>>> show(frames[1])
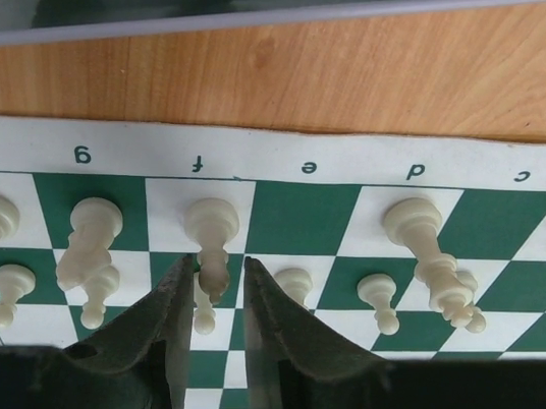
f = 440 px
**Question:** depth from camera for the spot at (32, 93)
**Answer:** Maybe 11.9cm.

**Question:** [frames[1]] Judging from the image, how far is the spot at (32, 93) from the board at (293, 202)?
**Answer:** Close to 9.1cm.

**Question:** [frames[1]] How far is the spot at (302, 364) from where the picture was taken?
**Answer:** The depth is 6.4cm.

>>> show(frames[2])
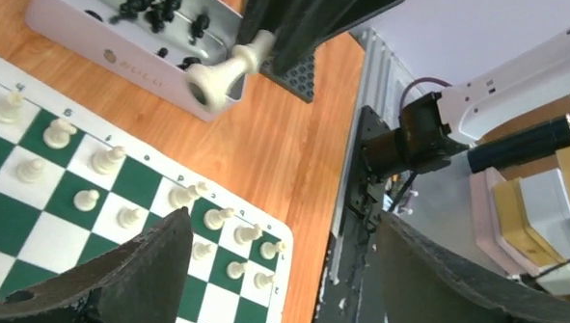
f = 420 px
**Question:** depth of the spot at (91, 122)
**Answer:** Depth: 34.8cm.

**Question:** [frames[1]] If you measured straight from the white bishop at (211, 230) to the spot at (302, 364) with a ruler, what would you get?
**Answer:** Best guess: 9.2cm.

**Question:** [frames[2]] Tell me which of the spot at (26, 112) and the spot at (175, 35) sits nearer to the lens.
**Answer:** That's the spot at (26, 112).

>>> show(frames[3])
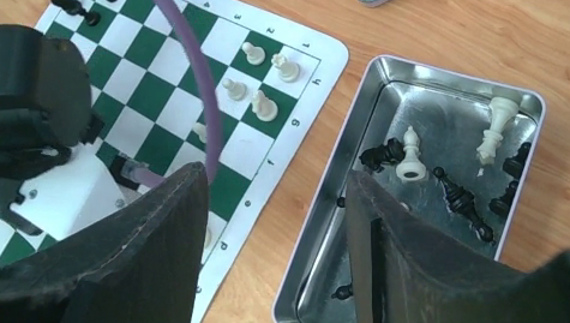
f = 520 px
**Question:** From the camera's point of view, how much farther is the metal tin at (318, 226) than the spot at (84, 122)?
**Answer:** 7.6cm more distance.

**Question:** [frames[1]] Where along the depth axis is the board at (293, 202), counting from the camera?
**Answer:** Close to 15.8cm.

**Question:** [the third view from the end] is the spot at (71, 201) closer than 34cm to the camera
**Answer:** yes

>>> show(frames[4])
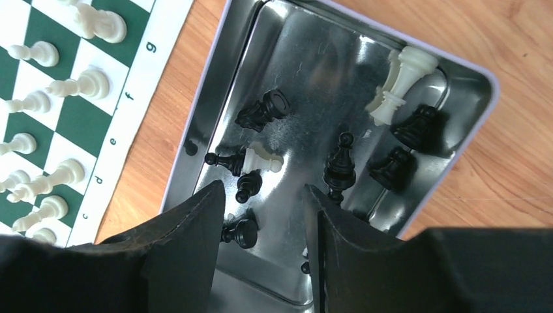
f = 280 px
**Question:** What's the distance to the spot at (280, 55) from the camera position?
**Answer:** Approximately 16.1cm.

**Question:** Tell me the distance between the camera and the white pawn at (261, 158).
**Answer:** Its depth is about 17.5cm.

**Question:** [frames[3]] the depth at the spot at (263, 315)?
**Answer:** It's 38.0cm away.

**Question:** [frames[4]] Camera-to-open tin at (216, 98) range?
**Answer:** Estimated at 15.5cm.

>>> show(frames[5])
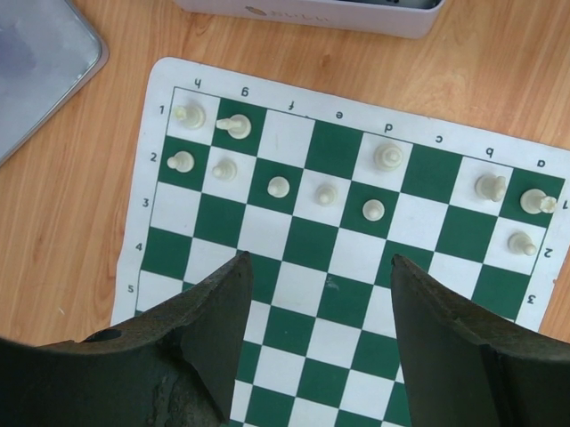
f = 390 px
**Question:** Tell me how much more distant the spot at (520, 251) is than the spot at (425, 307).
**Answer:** Estimated 16.9cm.

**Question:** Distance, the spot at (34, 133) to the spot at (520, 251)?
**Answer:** approx 39.1cm

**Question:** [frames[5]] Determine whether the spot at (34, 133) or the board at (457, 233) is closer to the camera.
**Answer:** Should be the board at (457, 233).

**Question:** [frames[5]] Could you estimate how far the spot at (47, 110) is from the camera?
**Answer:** Around 32.5cm.

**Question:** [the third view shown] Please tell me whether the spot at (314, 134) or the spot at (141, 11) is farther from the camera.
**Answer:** I think the spot at (141, 11).

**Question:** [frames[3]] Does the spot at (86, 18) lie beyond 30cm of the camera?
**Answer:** yes

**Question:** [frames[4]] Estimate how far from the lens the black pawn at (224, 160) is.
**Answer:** The camera is 17.4cm from the black pawn at (224, 160).

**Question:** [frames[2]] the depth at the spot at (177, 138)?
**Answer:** Its depth is about 40.4cm.

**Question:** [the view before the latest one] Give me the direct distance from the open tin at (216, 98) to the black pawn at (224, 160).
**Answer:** That's roughly 4.0cm.

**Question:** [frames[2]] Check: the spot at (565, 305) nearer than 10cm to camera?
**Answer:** yes

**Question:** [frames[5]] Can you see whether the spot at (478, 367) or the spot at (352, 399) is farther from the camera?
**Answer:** The spot at (352, 399) is the more distant one.

